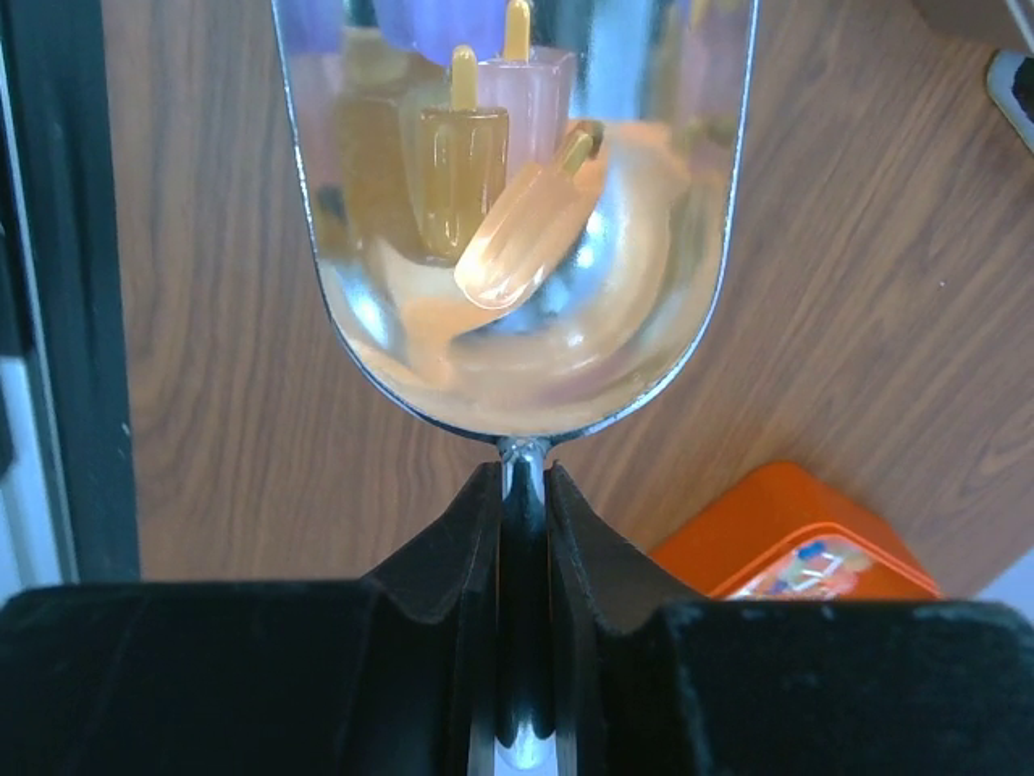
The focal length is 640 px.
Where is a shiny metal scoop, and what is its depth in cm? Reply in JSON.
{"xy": [525, 379], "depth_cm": 10.9}
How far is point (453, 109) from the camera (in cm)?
9.3
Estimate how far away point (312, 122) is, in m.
0.097
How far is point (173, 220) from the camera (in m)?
0.244
